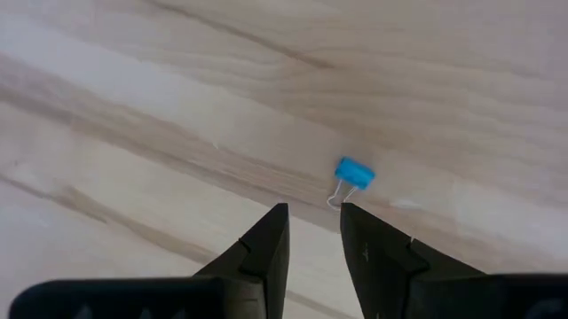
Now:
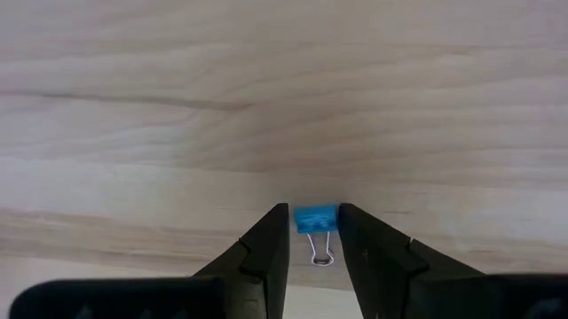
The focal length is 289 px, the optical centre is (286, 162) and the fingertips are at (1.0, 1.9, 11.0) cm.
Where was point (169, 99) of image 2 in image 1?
[268, 42]
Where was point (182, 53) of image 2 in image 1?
[292, 9]
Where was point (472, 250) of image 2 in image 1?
[471, 238]
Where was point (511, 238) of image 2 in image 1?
[503, 237]
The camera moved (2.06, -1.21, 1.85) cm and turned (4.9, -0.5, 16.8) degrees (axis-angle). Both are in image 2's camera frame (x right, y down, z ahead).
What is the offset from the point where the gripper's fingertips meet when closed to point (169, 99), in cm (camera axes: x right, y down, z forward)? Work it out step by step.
Match in image 1: (268, 42)
Lens distortion: small
Without the rotation = (268, 42) rotated by (-4.9, 0.5, -16.8) degrees = (242, 79)
Shift in x = 242 - 169 = 73 px
Pixels from centre = 242 - 286 = -44 px
Depth = (focal length × move right - pixels from centre × move ahead) / shift = (289 × 2.06 - (-44) × 1.85) / 73 = (595.34 - (-81.4)) / 73 = 676.74 / 73 = 9.3 cm
Right of the camera = (x - centre x) × depth / focal length = (169 - 286) × 9.3 / 289 = -3.8 cm
Down from the camera = (y - centre y) × depth / focal length = (99 - 162) × 9.3 / 289 = -2.0 cm
Offset = (right, down, depth) - fingertips = (-3.8, -2.0, 9.3) - (1.0, 1.9, 11.0) = (-4.8, -3.9, -1.7) cm
Is that point where the fingertips would close? no
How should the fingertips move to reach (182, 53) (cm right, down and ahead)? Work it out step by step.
Match in image 1: (292, 9)
Lens distortion: small
Without the rotation = (292, 9) rotated by (-4.9, 0.5, -16.8) degrees = (255, 43)
Shift in x = 255 - 182 = 73 px
Pixels from centre = 255 - 286 = -31 px
Depth = (focal length × move right - pixels from centre × move ahead) / shift = (289 × 2.06 - (-31) × 1.85) / 73 = (595.34 - (-57.35)) / 73 = 652.69 / 73 = 8.9 cm
Right of the camera = (x - centre x) × depth / focal length = (182 - 286) × 8.9 / 289 = -3.2 cm
Down from the camera = (y - centre y) × depth / focal length = (53 - 162) × 8.9 / 289 = -3.4 cm
Offset = (right, down, depth) - fingertips = (-3.2, -3.4, 8.9) - (1.0, 1.9, 11.0) = (-4.2, -5.3, -2.1) cm
Is that point where the fingertips would close? no
